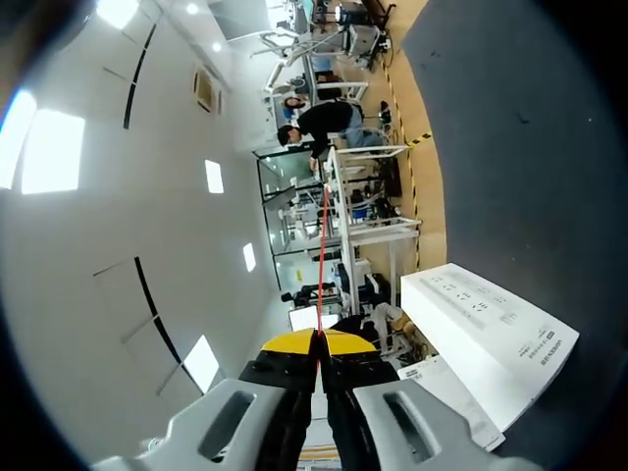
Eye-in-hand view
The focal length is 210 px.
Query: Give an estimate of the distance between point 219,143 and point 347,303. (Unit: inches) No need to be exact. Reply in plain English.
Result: The 3D distance between point 219,143 and point 347,303 comes to 147 in.
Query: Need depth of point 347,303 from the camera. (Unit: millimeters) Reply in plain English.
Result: Relative to the camera, point 347,303 sits at a depth of 1930 mm.
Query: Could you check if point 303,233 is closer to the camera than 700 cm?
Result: Yes
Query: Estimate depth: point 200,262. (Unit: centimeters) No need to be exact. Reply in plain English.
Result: Seen from the camera, point 200,262 lies at a depth of 263 cm.
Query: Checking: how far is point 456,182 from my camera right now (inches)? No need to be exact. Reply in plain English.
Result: Measured from the camera, point 456,182 is 11 in away.
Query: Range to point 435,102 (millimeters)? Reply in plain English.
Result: Point 435,102 appears at a camera distance of 257 mm.
